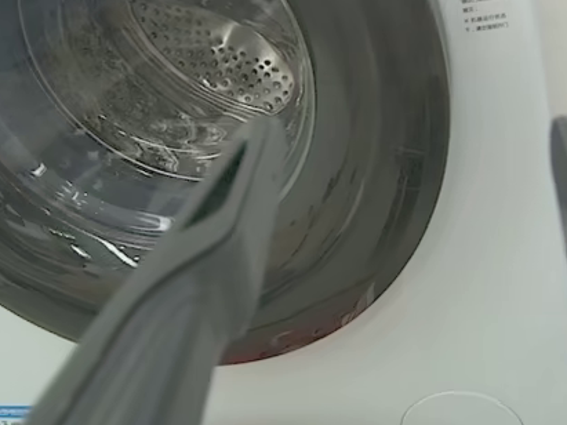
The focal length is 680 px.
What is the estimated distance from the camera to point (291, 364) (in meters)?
0.647

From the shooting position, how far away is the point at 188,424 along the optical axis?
0.267 feet

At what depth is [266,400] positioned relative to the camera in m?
0.683

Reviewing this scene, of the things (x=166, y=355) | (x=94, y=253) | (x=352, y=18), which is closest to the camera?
(x=166, y=355)

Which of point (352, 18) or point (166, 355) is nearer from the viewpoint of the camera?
point (166, 355)

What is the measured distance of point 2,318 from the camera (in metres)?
0.713

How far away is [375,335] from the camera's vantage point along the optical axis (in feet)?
1.977

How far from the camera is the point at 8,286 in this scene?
2.072 feet

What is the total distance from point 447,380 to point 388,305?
3.76 inches

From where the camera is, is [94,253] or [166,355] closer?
[166,355]

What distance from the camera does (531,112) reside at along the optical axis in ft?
1.469

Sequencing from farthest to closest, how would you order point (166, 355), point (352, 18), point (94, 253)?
1. point (94, 253)
2. point (352, 18)
3. point (166, 355)

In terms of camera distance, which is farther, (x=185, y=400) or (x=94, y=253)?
(x=94, y=253)

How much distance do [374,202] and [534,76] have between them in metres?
0.140

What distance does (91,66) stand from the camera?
581 millimetres

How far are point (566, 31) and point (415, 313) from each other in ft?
2.052

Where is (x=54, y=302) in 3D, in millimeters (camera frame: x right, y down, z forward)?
(-188, 72, 629)

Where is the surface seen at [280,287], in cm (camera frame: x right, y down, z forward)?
(-0.1, 5.5, 53.9)

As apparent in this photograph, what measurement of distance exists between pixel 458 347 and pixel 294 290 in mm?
158

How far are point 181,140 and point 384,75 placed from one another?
236 millimetres

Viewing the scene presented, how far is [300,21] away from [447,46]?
0.323 feet

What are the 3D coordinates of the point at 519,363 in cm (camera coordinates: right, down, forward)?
(19.9, 12.9, 58.2)

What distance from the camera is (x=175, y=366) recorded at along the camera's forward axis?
0.261ft
